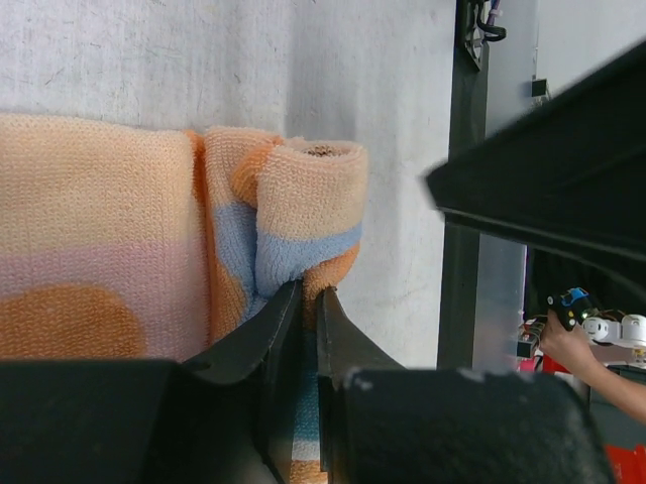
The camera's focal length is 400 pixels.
what is distance of the spot at <413, 204> to the camera
In metres, please. Roughly is fine. Just the number.
0.31
what is distance of the spot at <215, 132> to the camera
In metres, please. Roughly is fine. Just the number.
0.13
what is distance of the spot at <430, 62> to the camera
In metres, please. Roughly is fine. Just the number.
0.32
what is distance of the spot at <191, 150> to the camera
In metres, please. Roughly is fine. Just the number.
0.13
